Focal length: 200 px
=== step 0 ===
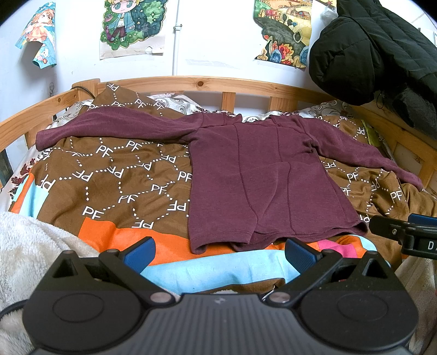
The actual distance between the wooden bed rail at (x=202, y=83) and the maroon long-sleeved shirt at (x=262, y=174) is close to 0.43 m.
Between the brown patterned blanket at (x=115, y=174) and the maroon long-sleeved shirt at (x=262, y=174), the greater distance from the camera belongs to the maroon long-sleeved shirt.
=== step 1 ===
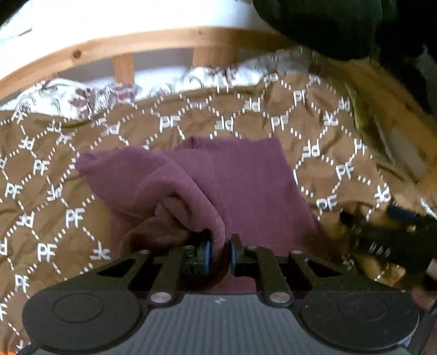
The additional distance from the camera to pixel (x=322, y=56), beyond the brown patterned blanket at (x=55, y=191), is 0.12 m.
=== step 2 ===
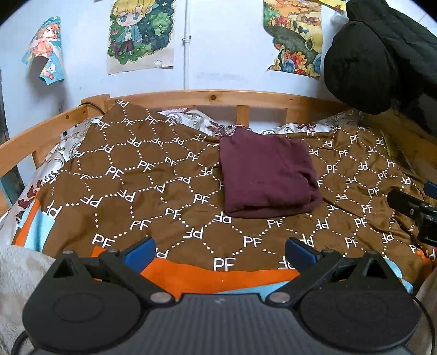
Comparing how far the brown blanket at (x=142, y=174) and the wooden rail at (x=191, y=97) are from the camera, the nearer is the brown blanket.
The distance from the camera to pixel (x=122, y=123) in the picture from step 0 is 0.42 m.
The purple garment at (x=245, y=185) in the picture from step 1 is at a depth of 0.29 m.
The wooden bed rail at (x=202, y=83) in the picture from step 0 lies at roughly 0.64 m from the camera.
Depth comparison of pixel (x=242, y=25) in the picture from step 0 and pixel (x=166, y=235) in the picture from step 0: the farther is pixel (x=242, y=25) in the picture from step 0.
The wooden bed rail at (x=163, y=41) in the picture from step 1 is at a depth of 0.35 m.
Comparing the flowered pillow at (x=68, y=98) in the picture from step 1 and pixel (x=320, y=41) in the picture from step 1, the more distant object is the flowered pillow at (x=68, y=98) in the picture from step 1.
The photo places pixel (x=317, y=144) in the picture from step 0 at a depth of 0.53 m.
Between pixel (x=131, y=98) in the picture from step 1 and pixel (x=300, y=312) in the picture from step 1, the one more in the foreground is pixel (x=300, y=312) in the picture from step 1.
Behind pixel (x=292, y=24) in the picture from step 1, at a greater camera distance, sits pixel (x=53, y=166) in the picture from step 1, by 0.04 m.
